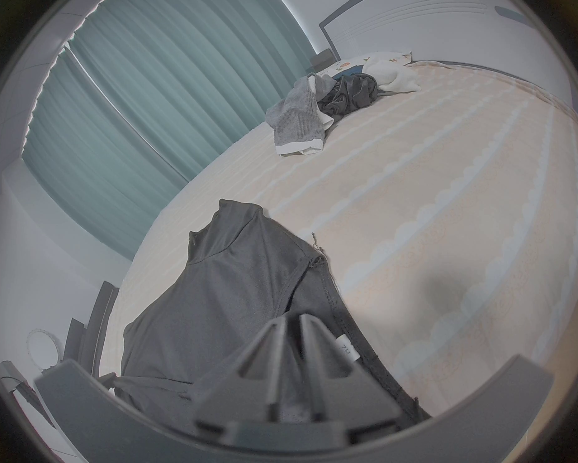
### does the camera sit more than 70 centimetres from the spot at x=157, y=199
Yes

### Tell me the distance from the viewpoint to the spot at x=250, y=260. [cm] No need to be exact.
About 20 centimetres

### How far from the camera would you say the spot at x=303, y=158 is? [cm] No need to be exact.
About 30 centimetres

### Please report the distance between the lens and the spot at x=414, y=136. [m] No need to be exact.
About 0.18 metres

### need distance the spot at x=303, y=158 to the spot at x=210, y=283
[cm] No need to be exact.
About 28 centimetres

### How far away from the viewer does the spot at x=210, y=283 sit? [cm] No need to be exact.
About 21 centimetres

